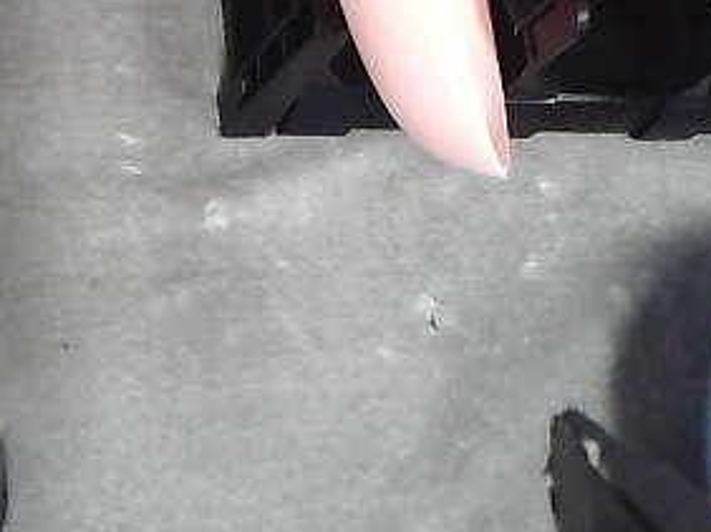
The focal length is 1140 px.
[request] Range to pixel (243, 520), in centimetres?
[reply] Depth: 33.3 cm.
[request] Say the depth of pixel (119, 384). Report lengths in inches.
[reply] I'd estimate 12.9 in.
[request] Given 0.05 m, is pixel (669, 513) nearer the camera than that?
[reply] no
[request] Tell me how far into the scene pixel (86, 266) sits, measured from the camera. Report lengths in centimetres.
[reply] Depth: 33.1 cm.
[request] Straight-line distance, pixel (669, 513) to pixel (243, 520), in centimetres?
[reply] Approximately 24.5 cm.
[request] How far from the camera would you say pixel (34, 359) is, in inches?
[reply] 12.5 in.
